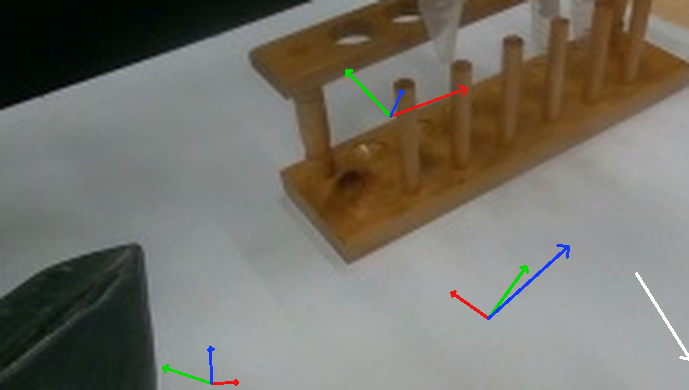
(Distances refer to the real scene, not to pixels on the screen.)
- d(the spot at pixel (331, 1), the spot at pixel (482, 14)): 24 centimetres
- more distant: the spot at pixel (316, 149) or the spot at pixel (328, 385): the spot at pixel (316, 149)
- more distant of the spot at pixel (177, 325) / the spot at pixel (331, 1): the spot at pixel (331, 1)
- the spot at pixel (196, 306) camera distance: 32 centimetres
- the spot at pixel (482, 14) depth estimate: 33 centimetres
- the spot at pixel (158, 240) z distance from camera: 35 centimetres
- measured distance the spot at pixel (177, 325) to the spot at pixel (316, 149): 10 centimetres
